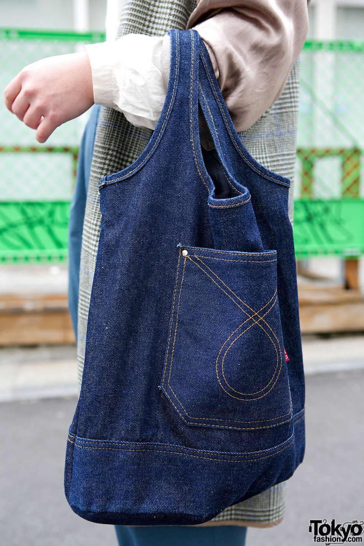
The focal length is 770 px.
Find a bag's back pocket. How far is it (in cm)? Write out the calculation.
Position in the image: (226, 341)
Edges: (218, 250), (234, 428)
Span in pixels = √((234 − 218)² + (428 − 250)²) = 179 px
Physical span ≈ 17.3 cm
Distance from the camera = focal length × physical span / span in pixels = 770 × 17.3 / 179 = 74.4 cm
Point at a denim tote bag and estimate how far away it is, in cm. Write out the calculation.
Position in the image: (187, 323)
Edges: (172, 522), (199, 37)
Span in pixels = √((199 − 172)² + (522 − 37)²) = 486 px
Physical span ≈ 48.2 cm
Distance from the camera = focal length × physical span / span in pixels = 770 × 48.2 / 486 = 76.4 cm
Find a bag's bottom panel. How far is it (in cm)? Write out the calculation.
Position in the image: (168, 480)
Edges: (66, 487), (292, 472)
Span in pixels = √((292 − 66)² + (487 − 472)²) = 226 px
Physical span ≈ 22.3 cm
Distance from the camera = focal length × physical span / span in pixels = 770 × 22.3 / 226 = 76.0 cm
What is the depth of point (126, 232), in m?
0.774
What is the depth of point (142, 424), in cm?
77.5
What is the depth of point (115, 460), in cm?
76.2
